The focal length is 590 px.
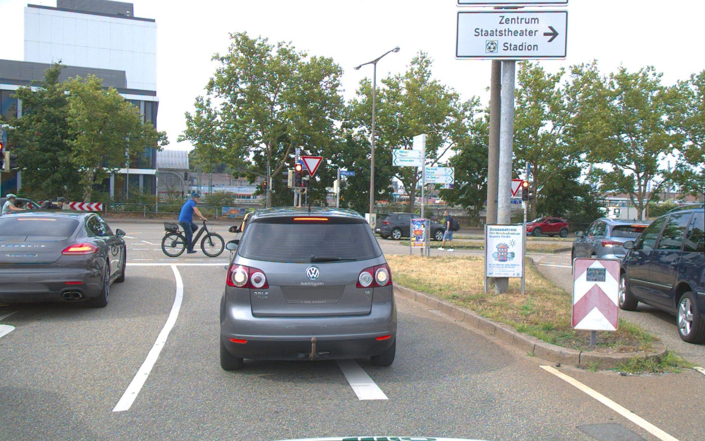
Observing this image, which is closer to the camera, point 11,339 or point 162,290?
point 11,339

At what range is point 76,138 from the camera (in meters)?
41.5

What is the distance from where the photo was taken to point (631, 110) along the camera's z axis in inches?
2155

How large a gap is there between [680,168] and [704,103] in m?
7.32

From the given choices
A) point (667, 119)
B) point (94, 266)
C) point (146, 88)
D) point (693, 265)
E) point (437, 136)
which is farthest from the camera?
point (146, 88)

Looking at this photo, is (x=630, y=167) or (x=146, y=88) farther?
(x=146, y=88)

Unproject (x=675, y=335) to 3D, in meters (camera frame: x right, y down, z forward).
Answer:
(4.27, 1.52, 7.97)

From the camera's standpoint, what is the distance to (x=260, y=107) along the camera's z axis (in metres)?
41.9

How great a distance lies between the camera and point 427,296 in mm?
10149

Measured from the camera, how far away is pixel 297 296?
5.38 metres

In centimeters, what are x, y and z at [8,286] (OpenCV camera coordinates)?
(-468, 89, 794)

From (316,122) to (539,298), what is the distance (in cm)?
3483

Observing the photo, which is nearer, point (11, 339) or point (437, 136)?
point (11, 339)

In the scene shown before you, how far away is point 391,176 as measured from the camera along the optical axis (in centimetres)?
4544

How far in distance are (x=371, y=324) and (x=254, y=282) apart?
3.69 feet

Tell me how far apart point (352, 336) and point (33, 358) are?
3324 millimetres

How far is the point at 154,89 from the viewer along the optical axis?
72.9 meters

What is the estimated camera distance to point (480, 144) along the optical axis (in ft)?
163

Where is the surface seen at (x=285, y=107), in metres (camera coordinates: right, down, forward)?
(-5.63, -8.15, 46.16)

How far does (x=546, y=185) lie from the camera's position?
5242 centimetres

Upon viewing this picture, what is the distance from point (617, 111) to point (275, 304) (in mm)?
57691

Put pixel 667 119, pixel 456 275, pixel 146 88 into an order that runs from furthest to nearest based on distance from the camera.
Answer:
pixel 146 88, pixel 667 119, pixel 456 275

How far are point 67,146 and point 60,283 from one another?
37.2 metres
